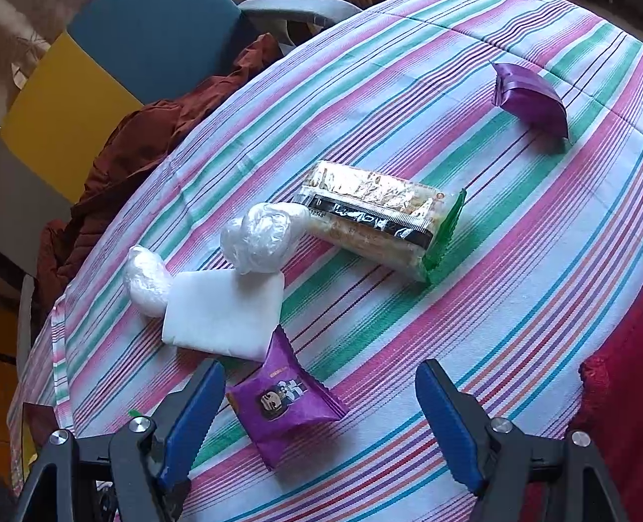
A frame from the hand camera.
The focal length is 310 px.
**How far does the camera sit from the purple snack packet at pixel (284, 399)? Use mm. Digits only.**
134

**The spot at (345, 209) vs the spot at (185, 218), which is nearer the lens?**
spot at (345, 209)

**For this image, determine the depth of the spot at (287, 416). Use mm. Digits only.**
131

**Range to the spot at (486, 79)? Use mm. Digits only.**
192

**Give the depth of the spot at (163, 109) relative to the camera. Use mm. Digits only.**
414

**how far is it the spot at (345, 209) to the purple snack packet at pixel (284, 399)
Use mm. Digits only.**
107

